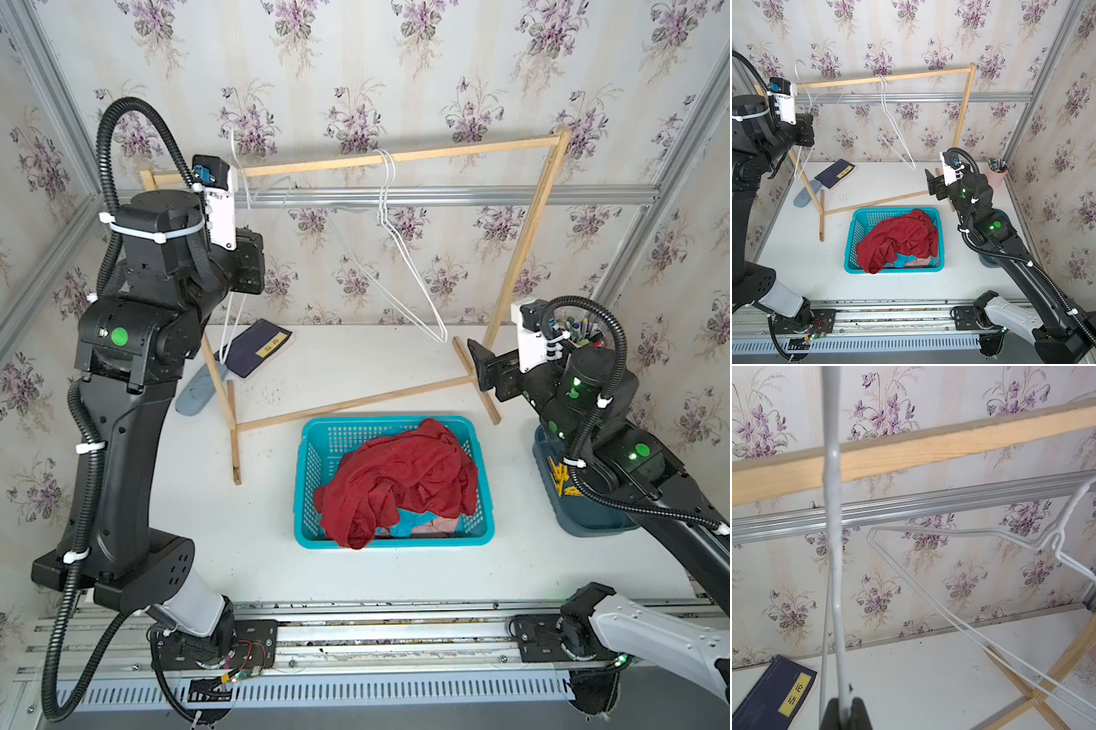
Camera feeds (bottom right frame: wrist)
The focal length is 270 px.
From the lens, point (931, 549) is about 65.7 centimeters away.
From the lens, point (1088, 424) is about 19.5 centimeters away.
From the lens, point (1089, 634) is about 53.9 centimeters away.
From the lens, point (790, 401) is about 38.2 centimeters away.
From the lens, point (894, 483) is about 52.9 centimeters away.
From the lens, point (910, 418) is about 47.7 centimeters away.
